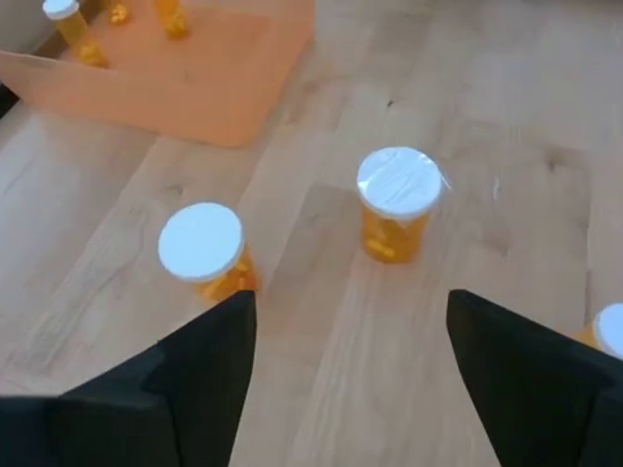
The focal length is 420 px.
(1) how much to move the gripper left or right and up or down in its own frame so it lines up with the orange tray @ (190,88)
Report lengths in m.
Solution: Left by 0.10 m and up by 0.05 m.
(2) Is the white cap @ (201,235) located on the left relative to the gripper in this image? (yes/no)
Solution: Yes.
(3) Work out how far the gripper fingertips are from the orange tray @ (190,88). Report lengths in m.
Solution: Approx. 0.23 m.
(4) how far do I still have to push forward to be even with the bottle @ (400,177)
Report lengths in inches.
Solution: Approx. 5 in.
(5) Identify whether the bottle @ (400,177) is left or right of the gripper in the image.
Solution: Right.
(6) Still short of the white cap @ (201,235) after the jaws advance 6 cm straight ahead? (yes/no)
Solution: Yes.
